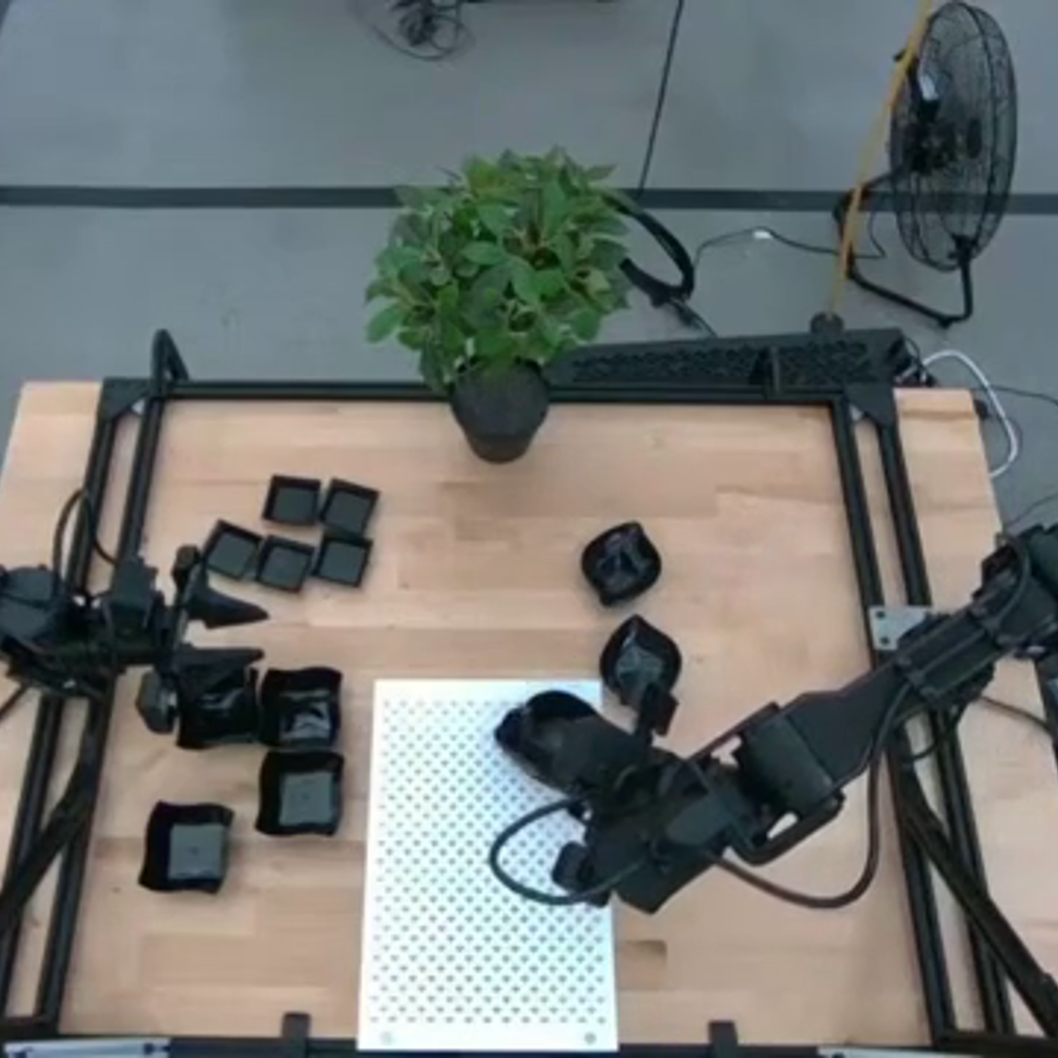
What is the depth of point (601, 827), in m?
0.718
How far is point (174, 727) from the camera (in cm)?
83.6
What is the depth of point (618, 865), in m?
0.614
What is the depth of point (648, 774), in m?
0.691
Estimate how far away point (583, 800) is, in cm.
65.7
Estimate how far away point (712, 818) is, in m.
0.599
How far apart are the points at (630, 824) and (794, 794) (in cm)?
10.7
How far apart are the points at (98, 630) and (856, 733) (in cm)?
63.3
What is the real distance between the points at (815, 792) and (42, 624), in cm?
61.3
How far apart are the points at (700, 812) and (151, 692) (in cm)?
46.7
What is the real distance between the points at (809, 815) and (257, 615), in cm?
51.5
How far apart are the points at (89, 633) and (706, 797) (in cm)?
55.5
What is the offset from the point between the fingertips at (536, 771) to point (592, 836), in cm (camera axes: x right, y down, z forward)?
3.7, 2.7, -8.7
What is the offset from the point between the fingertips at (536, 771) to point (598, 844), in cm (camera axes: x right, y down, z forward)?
4.1, 3.3, -8.9
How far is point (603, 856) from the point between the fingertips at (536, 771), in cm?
11.5
